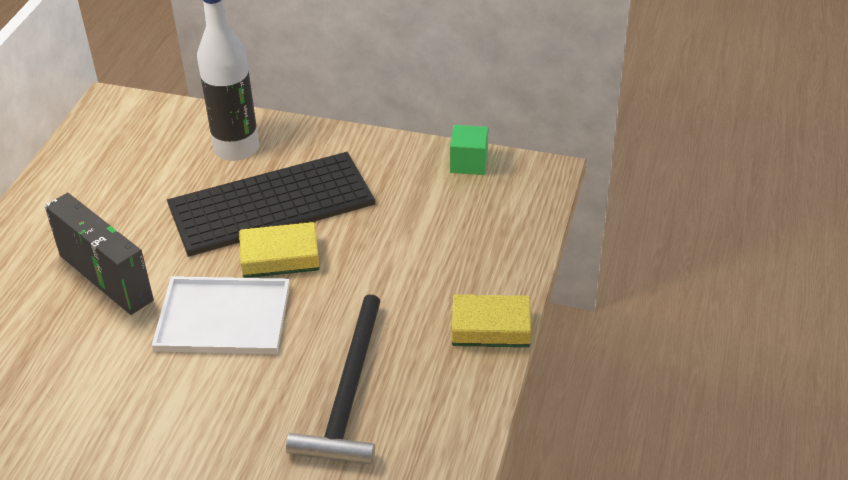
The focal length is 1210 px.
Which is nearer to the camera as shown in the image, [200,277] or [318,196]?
[200,277]

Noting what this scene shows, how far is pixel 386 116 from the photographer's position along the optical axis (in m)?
2.49

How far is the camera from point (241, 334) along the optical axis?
169.6 centimetres

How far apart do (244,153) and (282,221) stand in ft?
0.61

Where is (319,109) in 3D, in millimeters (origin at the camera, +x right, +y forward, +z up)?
(-219, 2527, 273)

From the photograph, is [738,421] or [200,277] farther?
[738,421]

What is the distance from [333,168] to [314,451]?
0.56m

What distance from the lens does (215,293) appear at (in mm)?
1755

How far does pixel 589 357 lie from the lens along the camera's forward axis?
261.0 cm

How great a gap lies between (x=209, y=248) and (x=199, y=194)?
117 mm

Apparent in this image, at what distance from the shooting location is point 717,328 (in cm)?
266.4

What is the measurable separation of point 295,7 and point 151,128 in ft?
1.53

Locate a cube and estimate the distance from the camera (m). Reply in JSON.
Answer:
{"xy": [468, 149], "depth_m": 1.909}

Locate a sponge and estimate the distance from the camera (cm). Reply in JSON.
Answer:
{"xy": [278, 250], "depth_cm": 177.5}

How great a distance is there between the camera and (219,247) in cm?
182.6

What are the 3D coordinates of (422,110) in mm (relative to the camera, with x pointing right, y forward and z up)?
(-3, 2455, 263)

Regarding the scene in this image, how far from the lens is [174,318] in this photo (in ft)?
5.64

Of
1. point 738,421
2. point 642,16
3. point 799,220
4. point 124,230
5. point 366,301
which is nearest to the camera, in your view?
point 366,301

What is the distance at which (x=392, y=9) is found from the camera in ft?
7.57
